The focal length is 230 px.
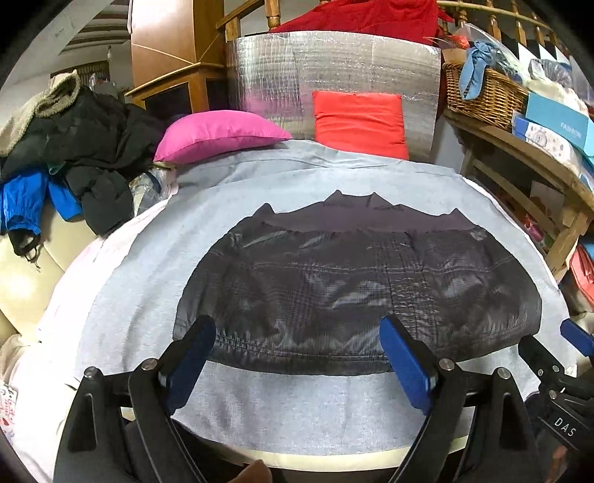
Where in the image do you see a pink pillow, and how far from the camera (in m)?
(219, 136), 0.526 m

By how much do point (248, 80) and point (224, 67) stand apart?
0.474 feet

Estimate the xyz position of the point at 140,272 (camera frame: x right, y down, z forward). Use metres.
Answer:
(-0.310, 0.038, 0.383)

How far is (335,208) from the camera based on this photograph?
448 millimetres

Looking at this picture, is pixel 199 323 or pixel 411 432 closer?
pixel 199 323

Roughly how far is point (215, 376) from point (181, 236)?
1.025 feet

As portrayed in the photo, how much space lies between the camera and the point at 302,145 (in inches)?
27.12

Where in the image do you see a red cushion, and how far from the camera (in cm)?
[360, 123], 80.0 cm

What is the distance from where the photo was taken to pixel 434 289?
224mm

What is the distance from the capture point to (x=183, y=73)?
0.61 metres

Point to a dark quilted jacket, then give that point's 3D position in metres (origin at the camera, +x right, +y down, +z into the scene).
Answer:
[353,279], at (0.064, 0.028, 0.250)

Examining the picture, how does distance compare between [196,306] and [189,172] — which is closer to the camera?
[196,306]

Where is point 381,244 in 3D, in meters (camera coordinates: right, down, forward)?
(0.114, -0.013, 0.290)

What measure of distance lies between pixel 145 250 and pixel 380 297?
469 mm

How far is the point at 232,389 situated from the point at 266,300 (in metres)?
0.11

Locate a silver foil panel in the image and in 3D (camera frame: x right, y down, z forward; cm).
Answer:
(334, 74), at (17.3, -79.0, 77.5)

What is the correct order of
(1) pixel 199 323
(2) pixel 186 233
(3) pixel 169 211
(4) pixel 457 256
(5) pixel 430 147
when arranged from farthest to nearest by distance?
(5) pixel 430 147 > (3) pixel 169 211 > (2) pixel 186 233 > (4) pixel 457 256 > (1) pixel 199 323

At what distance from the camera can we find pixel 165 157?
47.9 cm

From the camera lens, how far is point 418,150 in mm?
950

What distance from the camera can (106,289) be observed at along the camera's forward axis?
1.159 feet

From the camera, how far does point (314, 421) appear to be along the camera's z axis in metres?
0.19

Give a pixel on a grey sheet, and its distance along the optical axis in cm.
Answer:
[297, 401], 21.0 cm
